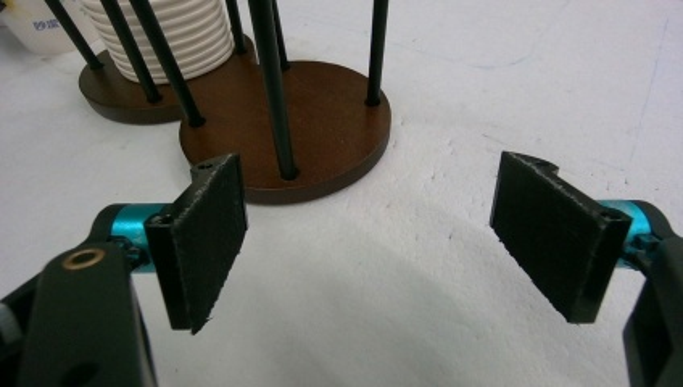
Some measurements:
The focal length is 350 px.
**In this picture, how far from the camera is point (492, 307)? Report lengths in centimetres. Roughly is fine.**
Depth: 12 centimetres.

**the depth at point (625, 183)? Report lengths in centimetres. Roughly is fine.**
Roughly 16 centimetres from the viewpoint.

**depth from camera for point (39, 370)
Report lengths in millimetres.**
It's 42 millimetres away.

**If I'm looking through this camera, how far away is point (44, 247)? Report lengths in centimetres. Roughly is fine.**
The camera is 14 centimetres from point (44, 247).

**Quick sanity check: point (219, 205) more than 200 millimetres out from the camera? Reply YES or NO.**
NO.

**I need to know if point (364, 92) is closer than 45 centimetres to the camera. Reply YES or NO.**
YES.

